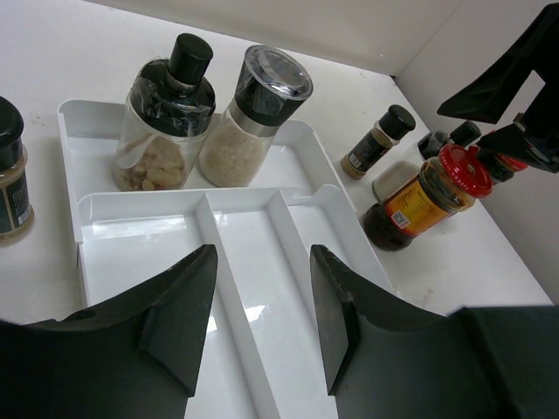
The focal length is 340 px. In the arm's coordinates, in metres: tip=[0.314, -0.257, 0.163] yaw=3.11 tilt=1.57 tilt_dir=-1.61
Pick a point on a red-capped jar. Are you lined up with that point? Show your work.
Red-capped jar: pixel (449, 183)
Spot straight below the gripper: (175, 347)
Offset right in the image ≈ 0.210 m
Offset up in the image ≈ 0.153 m
Image right, in the arm's axes = (cos(yaw), sin(yaw)) = (cos(3.11), sin(3.11)) = (-1.000, 0.032)
Image up, in the arm's axes = (-sin(yaw), cos(yaw)) = (-0.032, -1.000)
Move = offset right × image right + offset up × image up = 0.210 × (-1.000, 0.032) + 0.153 × (-0.032, -1.000) = (-0.215, -0.146) m
Target = tip + move = (0.314, -0.257) + (-0.215, -0.146) = (0.099, -0.403) m
Length of the move = √((-0.215)² + (-0.146)²) = 0.260 m
Lined up (within 0.02 m)? 0.260 ≥ 0.02, so no
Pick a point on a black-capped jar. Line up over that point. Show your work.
Black-capped jar: pixel (16, 209)
Spot straight below the gripper: (175, 347)
Offset right in the image ≈ -0.125 m
Offset up in the image ≈ 0.057 m
Image right, in the arm's axes = (cos(yaw), sin(yaw)) = (cos(3.11), sin(3.11)) = (-1.000, 0.032)
Image up, in the arm's axes = (-sin(yaw), cos(yaw)) = (-0.032, -1.000)
Move = offset right × image right + offset up × image up = -0.125 × (-1.000, 0.032) + 0.057 × (-0.032, -1.000) = (0.123, -0.061) m
Target = tip + move = (0.314, -0.257) + (0.123, -0.061) = (0.437, -0.318) m
Length of the move = √(0.123² + (-0.061)²) = 0.137 m
Lined up already (within 0.02 m)? 0.137 ≥ 0.02, so no
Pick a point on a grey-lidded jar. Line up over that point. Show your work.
Grey-lidded jar: pixel (274, 85)
Spot straight below the gripper: (175, 347)
Offset right in the image ≈ 0.010 m
Offset up in the image ≈ 0.156 m
Image right, in the arm's axes = (cos(yaw), sin(yaw)) = (cos(3.11), sin(3.11)) = (-1.000, 0.032)
Image up, in the arm's axes = (-sin(yaw), cos(yaw)) = (-0.032, -1.000)
Move = offset right × image right + offset up × image up = 0.010 × (-1.000, 0.032) + 0.156 × (-0.032, -1.000) = (-0.015, -0.156) m
Target = tip + move = (0.314, -0.257) + (-0.015, -0.156) = (0.299, -0.413) m
Length of the move = √((-0.015)² + (-0.156)²) = 0.157 m
Lined up already (within 0.02 m)? 0.157 ≥ 0.02, so no
